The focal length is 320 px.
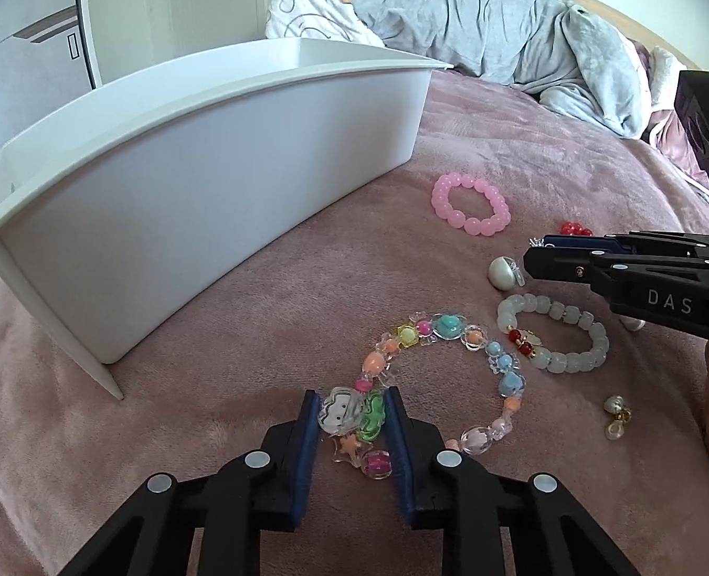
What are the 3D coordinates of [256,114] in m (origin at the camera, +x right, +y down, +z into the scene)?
(-0.039, -0.072, 0.114)

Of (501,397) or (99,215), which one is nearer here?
(99,215)

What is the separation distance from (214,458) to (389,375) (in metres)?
0.076

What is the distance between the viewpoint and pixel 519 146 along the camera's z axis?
329 millimetres

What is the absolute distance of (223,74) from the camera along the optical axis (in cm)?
22.7

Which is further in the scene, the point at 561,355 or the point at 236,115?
the point at 561,355

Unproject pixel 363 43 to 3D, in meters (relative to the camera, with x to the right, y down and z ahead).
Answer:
(0.029, -0.683, 0.705)

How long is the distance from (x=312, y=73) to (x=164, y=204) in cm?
8.2

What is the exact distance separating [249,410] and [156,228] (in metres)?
0.080

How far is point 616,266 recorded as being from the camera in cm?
9.9

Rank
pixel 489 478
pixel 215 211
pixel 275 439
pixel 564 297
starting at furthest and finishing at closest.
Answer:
pixel 564 297 → pixel 215 211 → pixel 275 439 → pixel 489 478

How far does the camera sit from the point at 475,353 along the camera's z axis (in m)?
0.135

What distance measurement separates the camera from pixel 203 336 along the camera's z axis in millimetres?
135

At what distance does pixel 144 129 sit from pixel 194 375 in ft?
0.325

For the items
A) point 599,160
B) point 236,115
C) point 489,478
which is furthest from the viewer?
point 599,160

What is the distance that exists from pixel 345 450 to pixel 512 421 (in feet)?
0.226

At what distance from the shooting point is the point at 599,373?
129 mm

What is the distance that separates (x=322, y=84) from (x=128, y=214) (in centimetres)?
10.2

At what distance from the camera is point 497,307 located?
0.157 metres

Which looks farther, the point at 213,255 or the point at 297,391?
the point at 213,255

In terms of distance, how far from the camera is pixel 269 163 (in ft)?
0.461

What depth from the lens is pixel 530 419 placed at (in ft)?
0.370

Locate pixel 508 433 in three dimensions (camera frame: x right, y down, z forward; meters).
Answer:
(0.062, 0.056, 0.108)
